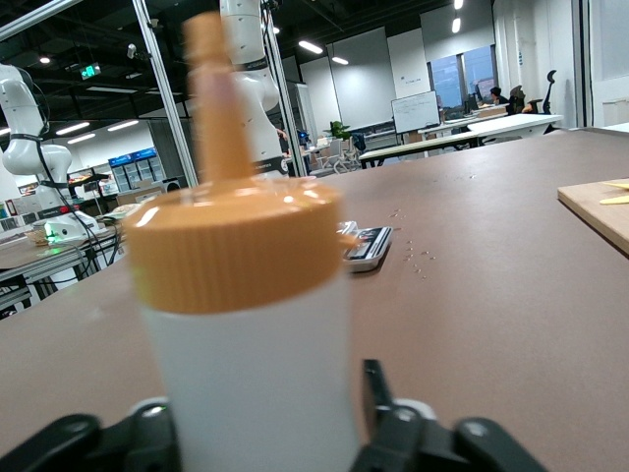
Query: Which is the more faraway one, pixel (408, 405) or pixel (157, 374)? Tell me briefly.
Result: Pixel (157, 374) is farther.
Query: Report the depth value at the bottle at (247, 375). Tell me briefly.
Result: About 8.8 centimeters from the camera.
Query: Measure how much further back pixel (416, 349) is relative to pixel (305, 204). Tell me briefly.
Result: Pixel (416, 349) sits 20.3 centimeters further back.
Query: how far away is pixel (272, 292) from the camera in this shot
Tell me briefly.
Result: Approximately 8.5 centimeters.
Query: Checking: how far is pixel (558, 331) from my camera right now? Tell me briefly.
Result: Roughly 27.4 centimeters from the viewpoint.
Query: For this image, is pixel (484, 206) less than 33 centimeters away from the camera?
Result: no
